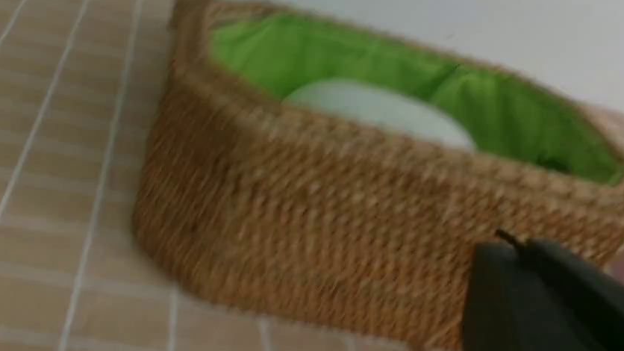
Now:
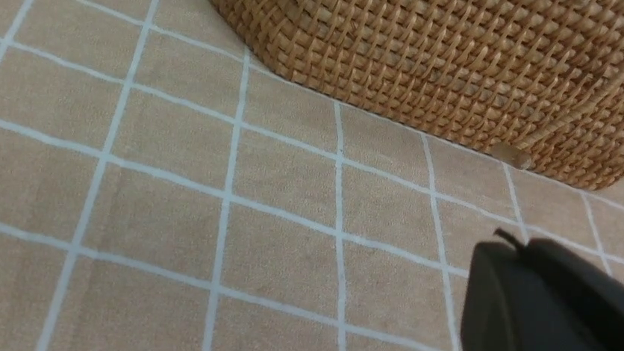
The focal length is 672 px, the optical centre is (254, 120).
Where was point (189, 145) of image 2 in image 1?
out of view
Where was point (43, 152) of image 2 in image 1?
out of view
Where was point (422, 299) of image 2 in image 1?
out of view
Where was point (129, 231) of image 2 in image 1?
out of view
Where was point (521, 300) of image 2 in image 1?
on the gripper
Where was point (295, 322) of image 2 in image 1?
out of view
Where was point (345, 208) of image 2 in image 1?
out of view
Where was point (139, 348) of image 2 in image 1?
out of view
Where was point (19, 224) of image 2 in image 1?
out of view
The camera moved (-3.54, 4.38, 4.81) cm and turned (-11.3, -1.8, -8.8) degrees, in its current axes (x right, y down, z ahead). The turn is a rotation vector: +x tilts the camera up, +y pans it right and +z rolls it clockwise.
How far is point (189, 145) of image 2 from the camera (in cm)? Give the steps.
Same point in image 1: out of view, so can't triangulate
Depth ≈ 26.1 cm
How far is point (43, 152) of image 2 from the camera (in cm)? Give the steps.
Same point in image 1: out of view, so can't triangulate
Depth ≈ 23.0 cm
